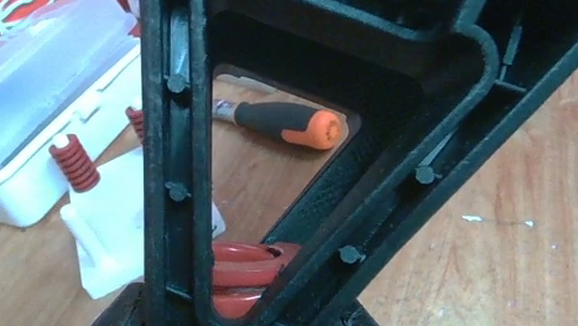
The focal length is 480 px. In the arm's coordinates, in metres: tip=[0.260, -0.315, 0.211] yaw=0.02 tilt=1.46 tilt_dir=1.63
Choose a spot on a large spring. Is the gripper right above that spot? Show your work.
Large spring: at (250, 272)
Spot straight below the gripper: (237, 304)
Error right in the image ≈ 0.008 m
Error up in the image ≈ -0.006 m, after correcting for the viewing angle (in raw pixels, the point is above the landing spot)
Image right, in the arm's axes = (cos(yaw), sin(yaw)) = (cos(0.02), sin(0.02)) = (1.000, 0.020)
Image up, in the arm's axes = (-sin(yaw), cos(yaw)) = (-0.020, 1.000)
Move = error right * image right + error up * image up = 0.008 * (1.000, 0.020) + (-0.006) * (-0.020, 1.000) = (0.008, -0.006) m
New position = tip + move = (0.260, -0.315) + (0.008, -0.006) = (0.268, -0.321) m
Distance to move = sqrt(0.008^2 + (-0.006)^2) = 0.010 m
Lined up (within 0.02 m)? 0.010 < 0.02, so yes
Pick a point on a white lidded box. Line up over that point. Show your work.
White lidded box: at (15, 117)
Spot straight below the gripper: (237, 304)
Error right in the image ≈ -0.247 m
Error up in the image ≈ 0.329 m
Image right, in the arm's axes = (cos(yaw), sin(yaw)) = (cos(0.02), sin(0.02)) = (1.000, 0.020)
Image up, in the arm's axes = (-sin(yaw), cos(yaw)) = (-0.020, 1.000)
Move = error right * image right + error up * image up = -0.247 * (1.000, 0.020) + 0.329 * (-0.020, 1.000) = (-0.254, 0.324) m
New position = tip + move = (0.260, -0.315) + (-0.254, 0.324) = (0.006, 0.009) m
Distance to move = sqrt((-0.254)^2 + 0.324^2) = 0.412 m
Lined up before the move (within 0.02 m)? 0.412 >= 0.02, so no
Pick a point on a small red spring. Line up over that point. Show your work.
Small red spring: at (73, 164)
Spot straight below the gripper: (237, 304)
Error right in the image ≈ -0.208 m
Error up in the image ≈ 0.307 m
Image right, in the arm's axes = (cos(yaw), sin(yaw)) = (cos(0.02), sin(0.02)) = (1.000, 0.020)
Image up, in the arm's axes = (-sin(yaw), cos(yaw)) = (-0.020, 1.000)
Move = error right * image right + error up * image up = -0.208 * (1.000, 0.020) + 0.307 * (-0.020, 1.000) = (-0.214, 0.303) m
New position = tip + move = (0.260, -0.315) + (-0.214, 0.303) = (0.046, -0.012) m
Distance to move = sqrt((-0.214)^2 + 0.303^2) = 0.371 m
Lined up before the move (within 0.02 m)? 0.371 >= 0.02, so no
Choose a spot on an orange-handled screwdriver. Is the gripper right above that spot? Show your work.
Orange-handled screwdriver: at (287, 123)
Spot straight below the gripper: (237, 304)
Error right in the image ≈ -0.005 m, after correcting for the viewing angle (in raw pixels, the point is right of the landing spot)
Error up in the image ≈ 0.309 m
Image right, in the arm's axes = (cos(yaw), sin(yaw)) = (cos(0.02), sin(0.02)) = (1.000, 0.020)
Image up, in the arm's axes = (-sin(yaw), cos(yaw)) = (-0.020, 1.000)
Move = error right * image right + error up * image up = -0.005 * (1.000, 0.020) + 0.309 * (-0.020, 1.000) = (-0.011, 0.309) m
New position = tip + move = (0.260, -0.315) + (-0.011, 0.309) = (0.249, -0.006) m
Distance to move = sqrt((-0.011)^2 + 0.309^2) = 0.309 m
Lined up (within 0.02 m)? 0.309 >= 0.02, so no
